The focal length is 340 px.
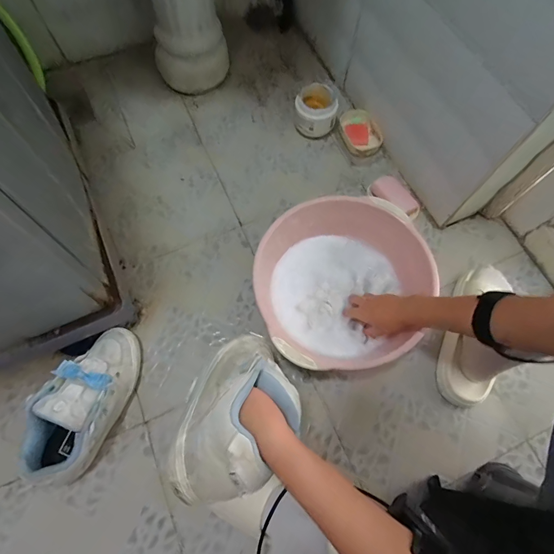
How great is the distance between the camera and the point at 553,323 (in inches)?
13.15

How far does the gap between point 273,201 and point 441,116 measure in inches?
14.76

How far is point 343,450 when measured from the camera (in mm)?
603

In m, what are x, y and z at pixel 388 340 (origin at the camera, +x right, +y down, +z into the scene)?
(0.205, 0.116, 0.628)

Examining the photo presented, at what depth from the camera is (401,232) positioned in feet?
2.03

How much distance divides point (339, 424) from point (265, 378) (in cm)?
30.7

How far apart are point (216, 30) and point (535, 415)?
41.43 inches

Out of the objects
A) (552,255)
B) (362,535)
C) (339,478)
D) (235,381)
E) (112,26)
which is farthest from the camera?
(112,26)

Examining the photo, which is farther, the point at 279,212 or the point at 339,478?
the point at 279,212

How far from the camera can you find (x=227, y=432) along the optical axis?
0.32 meters

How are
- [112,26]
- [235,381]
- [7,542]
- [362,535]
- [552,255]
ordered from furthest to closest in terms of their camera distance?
[112,26] → [552,255] → [7,542] → [235,381] → [362,535]

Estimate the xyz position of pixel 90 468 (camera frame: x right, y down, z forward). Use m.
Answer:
(-0.313, 0.323, 0.573)

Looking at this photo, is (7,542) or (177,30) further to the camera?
(177,30)

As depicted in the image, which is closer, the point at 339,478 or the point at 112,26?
the point at 339,478

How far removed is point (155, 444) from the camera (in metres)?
0.59

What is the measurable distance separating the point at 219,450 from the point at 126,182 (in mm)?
682

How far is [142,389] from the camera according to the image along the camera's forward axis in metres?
0.64

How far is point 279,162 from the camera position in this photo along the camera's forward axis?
2.722 ft

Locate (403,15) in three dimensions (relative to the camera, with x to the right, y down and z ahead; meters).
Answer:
(0.236, -0.489, 0.637)

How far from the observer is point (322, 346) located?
62.7 centimetres

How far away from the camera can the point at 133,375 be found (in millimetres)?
608

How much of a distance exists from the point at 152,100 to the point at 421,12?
0.64 m

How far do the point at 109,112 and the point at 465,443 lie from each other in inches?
42.64
